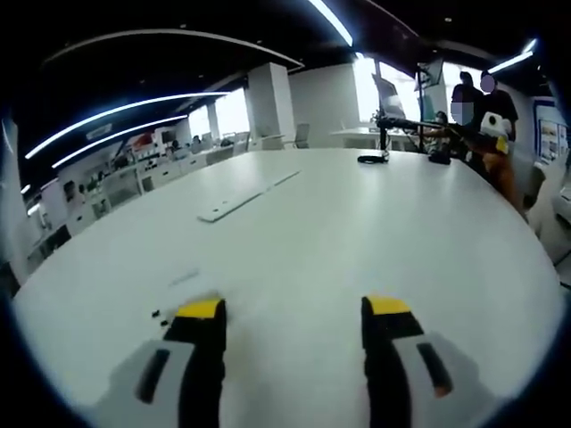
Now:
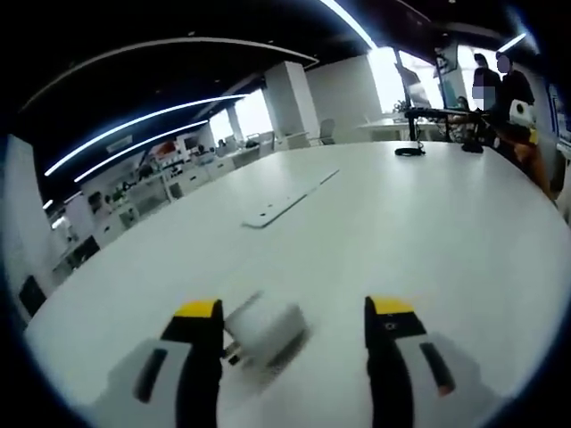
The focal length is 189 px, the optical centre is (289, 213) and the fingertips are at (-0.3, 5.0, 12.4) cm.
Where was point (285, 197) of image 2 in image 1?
[243, 195]
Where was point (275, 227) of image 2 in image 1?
[227, 222]
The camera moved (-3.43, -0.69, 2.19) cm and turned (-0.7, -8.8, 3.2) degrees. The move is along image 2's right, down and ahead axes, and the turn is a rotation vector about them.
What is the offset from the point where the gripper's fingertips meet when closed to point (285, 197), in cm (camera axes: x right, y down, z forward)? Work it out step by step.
Match in image 1: (243, 195)
Lens distortion: too large to triangulate
Estimated depth ≈ 37.5 cm
Right of the camera = (x - centre x) × depth / focal length = (285 - 289) × 37.5 / 189 = -0.8 cm
Down from the camera = (y - centre y) × depth / focal length = (197 - 213) × 37.5 / 189 = -3.2 cm
Offset = (right, down, depth) - fingertips = (-0.8, -3.2, 37.5) - (-0.3, 5.0, 12.4) = (-0.5, -8.2, 25.1) cm
Would closing now pinch that exact spot? no
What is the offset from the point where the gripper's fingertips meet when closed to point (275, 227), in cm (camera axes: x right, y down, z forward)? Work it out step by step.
Match in image 1: (227, 222)
Lens distortion: too large to triangulate
Estimated depth ≈ 28.1 cm
Right of the camera ≈ -2.2 cm
Down from the camera ≈ 2.2 cm
Offset = (right, down, depth) - fingertips = (-2.2, 2.2, 28.1) - (-0.3, 5.0, 12.4) = (-1.9, -2.8, 15.7) cm
Would closing now pinch that exact spot? no
